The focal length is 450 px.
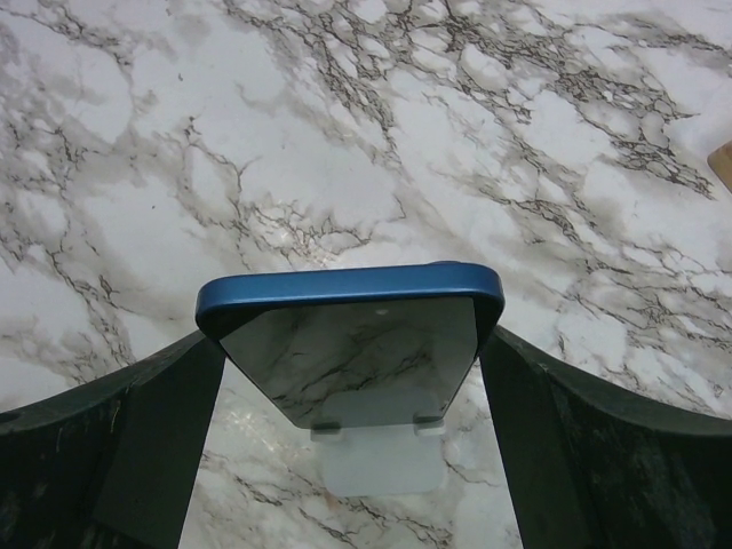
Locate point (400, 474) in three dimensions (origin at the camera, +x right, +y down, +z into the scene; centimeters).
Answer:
(1.8, 10.8, 24.6)

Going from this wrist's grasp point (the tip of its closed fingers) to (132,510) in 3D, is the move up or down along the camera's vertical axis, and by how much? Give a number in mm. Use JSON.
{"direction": "down", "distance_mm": 30}

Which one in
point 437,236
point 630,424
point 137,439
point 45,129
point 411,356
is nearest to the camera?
point 630,424

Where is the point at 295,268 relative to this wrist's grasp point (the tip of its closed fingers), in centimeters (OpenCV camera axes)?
(-3.9, -2.5, 12.8)

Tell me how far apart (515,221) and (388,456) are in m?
0.159

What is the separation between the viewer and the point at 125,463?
0.300 feet

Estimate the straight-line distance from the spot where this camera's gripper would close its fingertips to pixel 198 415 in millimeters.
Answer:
52

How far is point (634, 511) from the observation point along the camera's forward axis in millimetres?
62

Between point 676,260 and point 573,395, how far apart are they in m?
0.240

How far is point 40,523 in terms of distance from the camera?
6.9 centimetres

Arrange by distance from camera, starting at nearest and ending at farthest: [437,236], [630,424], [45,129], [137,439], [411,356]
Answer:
[630,424]
[137,439]
[411,356]
[437,236]
[45,129]

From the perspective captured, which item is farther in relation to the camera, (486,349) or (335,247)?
(335,247)

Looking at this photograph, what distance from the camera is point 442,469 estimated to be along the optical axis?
9.93 inches

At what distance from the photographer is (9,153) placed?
0.299m

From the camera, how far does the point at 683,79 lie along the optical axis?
29.3 centimetres

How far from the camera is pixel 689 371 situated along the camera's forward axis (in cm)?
25.8

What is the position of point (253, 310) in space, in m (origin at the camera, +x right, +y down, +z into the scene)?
(-0.026, 0.007, 0.099)

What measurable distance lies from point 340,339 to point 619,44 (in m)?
0.307

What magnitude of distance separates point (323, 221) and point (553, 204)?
14.4 centimetres

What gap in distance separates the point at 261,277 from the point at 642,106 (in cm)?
29.9

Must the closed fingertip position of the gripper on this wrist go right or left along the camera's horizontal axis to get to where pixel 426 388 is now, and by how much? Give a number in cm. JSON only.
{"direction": "right", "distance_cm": 2.7}

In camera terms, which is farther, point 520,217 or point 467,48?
point 467,48

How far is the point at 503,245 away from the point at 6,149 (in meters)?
0.335

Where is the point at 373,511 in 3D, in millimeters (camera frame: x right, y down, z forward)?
(2, 131, 249)

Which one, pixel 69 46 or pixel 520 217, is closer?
pixel 520 217

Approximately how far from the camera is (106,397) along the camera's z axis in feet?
0.293

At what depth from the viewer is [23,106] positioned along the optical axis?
30.5 cm
